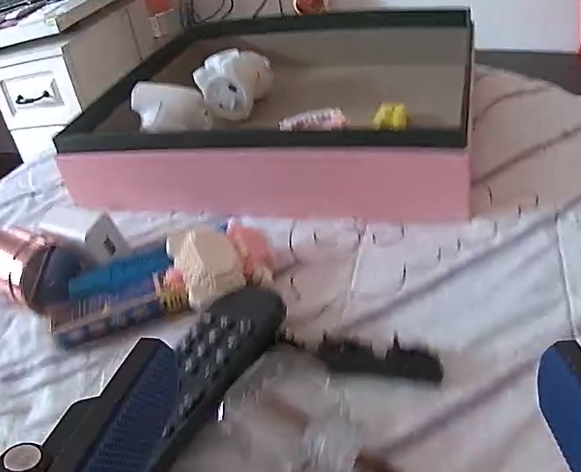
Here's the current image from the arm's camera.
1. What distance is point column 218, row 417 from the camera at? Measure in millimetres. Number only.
220
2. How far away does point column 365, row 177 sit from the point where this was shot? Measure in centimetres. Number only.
29.1
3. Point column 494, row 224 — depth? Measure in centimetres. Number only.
28.2
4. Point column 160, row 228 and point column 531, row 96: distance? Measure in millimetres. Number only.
297
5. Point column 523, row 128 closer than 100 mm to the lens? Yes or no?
no
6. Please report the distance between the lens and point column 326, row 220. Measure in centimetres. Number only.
31.6
